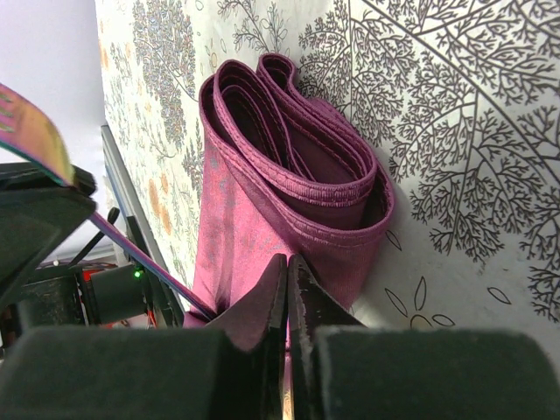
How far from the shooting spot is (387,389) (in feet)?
0.098

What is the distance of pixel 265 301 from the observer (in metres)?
0.093

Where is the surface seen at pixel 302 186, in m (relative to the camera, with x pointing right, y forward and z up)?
(0.006, 0.108, 0.007)

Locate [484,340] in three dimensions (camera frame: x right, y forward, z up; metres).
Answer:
(0.018, 0.032, -0.011)

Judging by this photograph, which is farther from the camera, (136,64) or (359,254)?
(136,64)

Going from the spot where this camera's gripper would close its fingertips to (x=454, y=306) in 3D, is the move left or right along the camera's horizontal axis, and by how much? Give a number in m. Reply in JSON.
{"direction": "right", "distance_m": 0.042}

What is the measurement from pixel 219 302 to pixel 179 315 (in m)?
0.200

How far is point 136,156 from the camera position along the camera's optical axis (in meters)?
0.421

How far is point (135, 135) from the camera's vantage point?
40.6 centimetres

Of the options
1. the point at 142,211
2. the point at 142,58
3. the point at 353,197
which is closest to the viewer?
the point at 353,197

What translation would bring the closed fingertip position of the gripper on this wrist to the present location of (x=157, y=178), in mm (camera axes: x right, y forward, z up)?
(-119, 209, 49)

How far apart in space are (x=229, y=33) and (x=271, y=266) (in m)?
0.116

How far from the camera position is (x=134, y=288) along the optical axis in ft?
1.440

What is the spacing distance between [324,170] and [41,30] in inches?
21.43

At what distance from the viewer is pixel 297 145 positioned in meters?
0.132

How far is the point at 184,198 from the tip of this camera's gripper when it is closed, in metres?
0.162

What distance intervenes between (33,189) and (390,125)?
0.103 meters

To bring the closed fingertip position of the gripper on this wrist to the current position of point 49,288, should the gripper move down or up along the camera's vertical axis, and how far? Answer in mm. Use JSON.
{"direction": "down", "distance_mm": 59}

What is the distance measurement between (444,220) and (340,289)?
0.045 meters

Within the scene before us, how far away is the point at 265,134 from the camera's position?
13.3 cm

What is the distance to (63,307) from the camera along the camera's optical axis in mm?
389

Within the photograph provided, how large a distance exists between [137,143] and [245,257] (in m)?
0.278

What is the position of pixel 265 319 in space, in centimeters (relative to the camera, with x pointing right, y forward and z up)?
(-0.3, 8.1, -2.4)

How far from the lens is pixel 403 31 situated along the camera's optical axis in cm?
9.5

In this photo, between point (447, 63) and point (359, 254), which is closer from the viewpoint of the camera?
point (447, 63)

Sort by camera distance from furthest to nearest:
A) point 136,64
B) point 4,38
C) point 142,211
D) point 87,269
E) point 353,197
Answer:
point 4,38, point 142,211, point 87,269, point 136,64, point 353,197

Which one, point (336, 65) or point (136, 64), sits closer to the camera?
point (336, 65)
